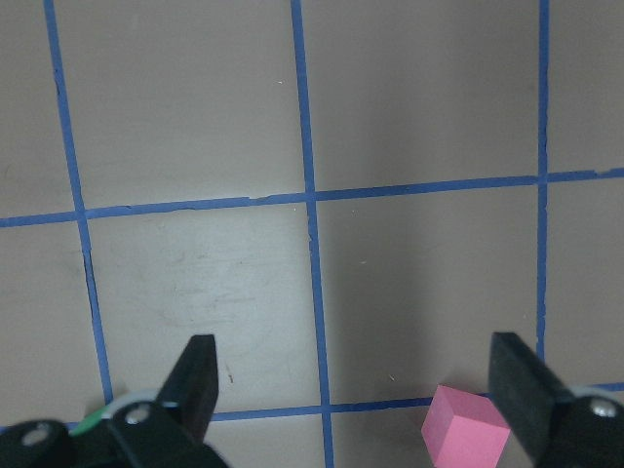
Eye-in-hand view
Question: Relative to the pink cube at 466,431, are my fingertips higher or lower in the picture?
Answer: Higher.

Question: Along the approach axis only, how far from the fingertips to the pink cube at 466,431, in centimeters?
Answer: 25.1 cm.

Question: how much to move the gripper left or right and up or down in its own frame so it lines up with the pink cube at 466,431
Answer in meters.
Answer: 0.126 m right and 0.212 m down.

